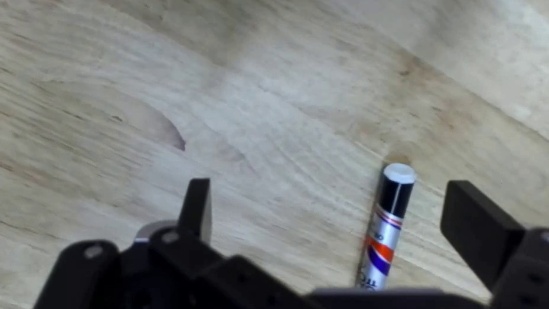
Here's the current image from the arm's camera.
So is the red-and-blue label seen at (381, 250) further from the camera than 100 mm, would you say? Yes
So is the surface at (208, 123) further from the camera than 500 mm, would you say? No
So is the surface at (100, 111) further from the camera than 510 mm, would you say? No
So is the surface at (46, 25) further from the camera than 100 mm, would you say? Yes
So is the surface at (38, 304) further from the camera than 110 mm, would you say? No
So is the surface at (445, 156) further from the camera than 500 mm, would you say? No
